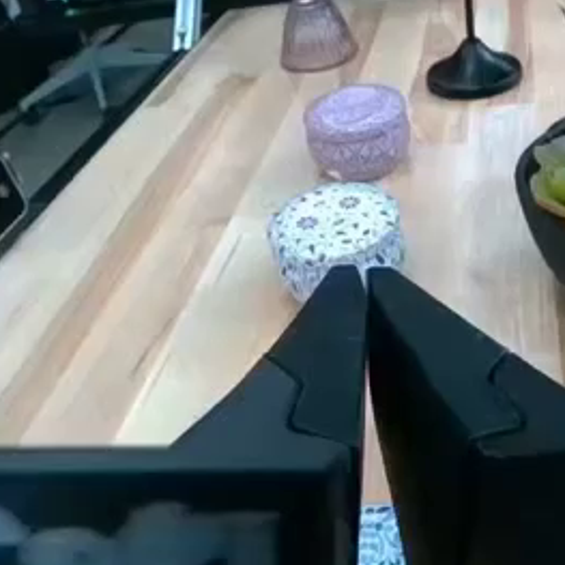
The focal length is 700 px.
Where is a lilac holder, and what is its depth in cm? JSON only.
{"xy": [359, 114], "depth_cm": 40.5}
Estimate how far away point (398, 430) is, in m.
0.085
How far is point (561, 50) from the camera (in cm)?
52.2
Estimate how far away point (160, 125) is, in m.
0.547
